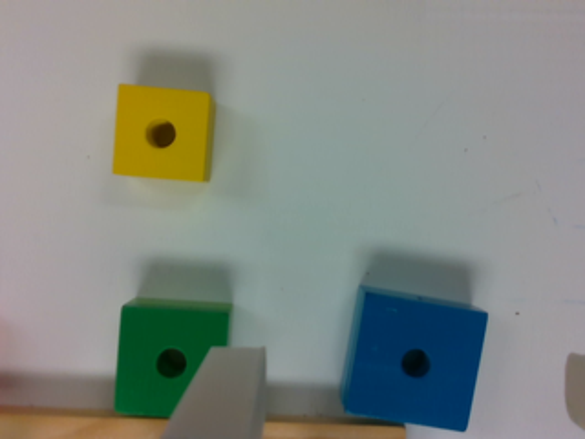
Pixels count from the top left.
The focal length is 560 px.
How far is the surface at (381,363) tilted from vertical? 89 degrees.
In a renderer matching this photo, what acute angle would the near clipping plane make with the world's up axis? 88 degrees.
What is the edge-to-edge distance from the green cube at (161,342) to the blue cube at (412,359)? 69 millimetres.
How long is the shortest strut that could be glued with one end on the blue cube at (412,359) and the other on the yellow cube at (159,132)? 106 millimetres.
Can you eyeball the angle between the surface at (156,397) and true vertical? 88 degrees.
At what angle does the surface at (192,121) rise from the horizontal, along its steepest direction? 1 degree.
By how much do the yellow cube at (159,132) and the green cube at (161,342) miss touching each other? 70 millimetres.
